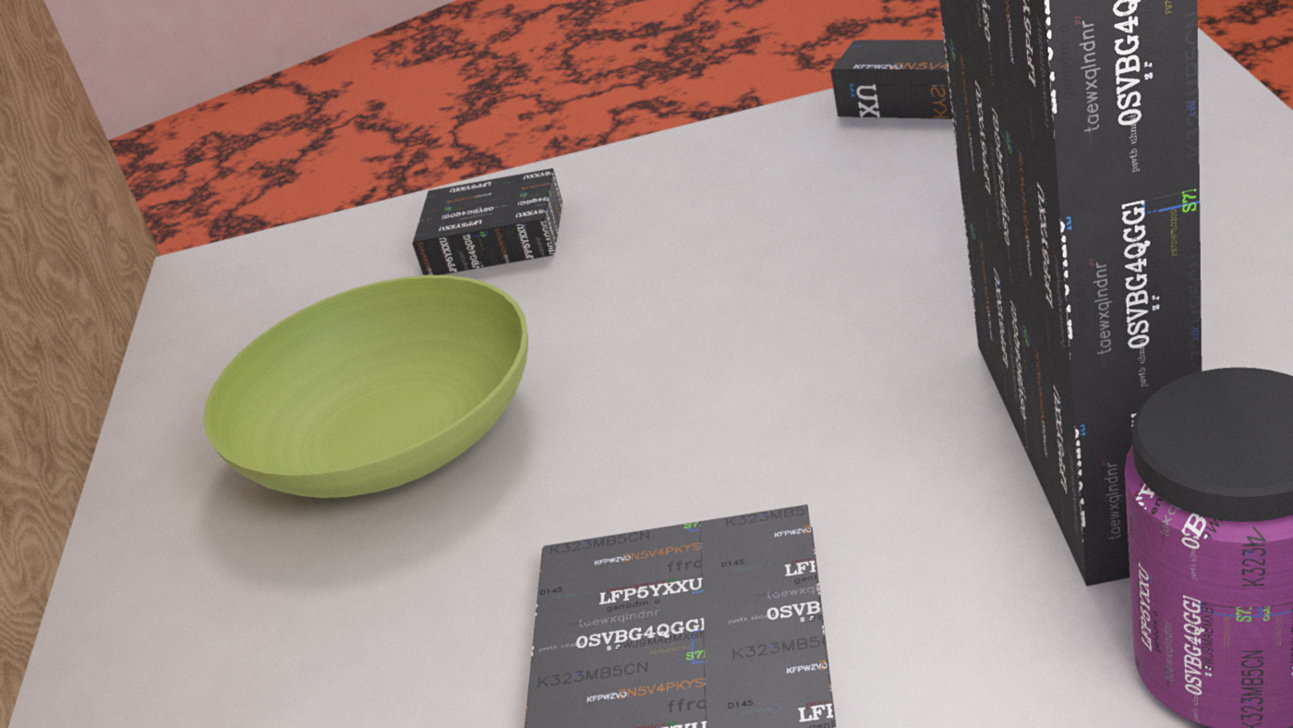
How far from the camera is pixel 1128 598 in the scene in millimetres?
647

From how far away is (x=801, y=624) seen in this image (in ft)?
2.15

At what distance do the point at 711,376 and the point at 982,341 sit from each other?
148 millimetres

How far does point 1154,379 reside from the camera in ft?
1.96

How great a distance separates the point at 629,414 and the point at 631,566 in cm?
14.0

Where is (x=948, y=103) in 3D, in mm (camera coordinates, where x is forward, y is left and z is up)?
(1020, -201, 173)

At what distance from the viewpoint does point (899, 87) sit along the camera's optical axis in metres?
1.03

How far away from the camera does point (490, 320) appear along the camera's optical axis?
2.902 feet

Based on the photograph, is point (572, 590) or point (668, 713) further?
point (572, 590)

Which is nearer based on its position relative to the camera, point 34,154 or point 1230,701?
point 1230,701

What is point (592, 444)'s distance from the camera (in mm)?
816

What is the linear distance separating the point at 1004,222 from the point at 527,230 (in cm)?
39.3

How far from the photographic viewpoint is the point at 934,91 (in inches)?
40.14

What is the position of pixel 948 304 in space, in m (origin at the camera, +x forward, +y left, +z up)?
(0.851, -0.167, 0.033)

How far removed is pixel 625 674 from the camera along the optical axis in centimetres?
65.2

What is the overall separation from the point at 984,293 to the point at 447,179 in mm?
1928

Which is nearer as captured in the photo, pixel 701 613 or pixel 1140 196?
pixel 1140 196
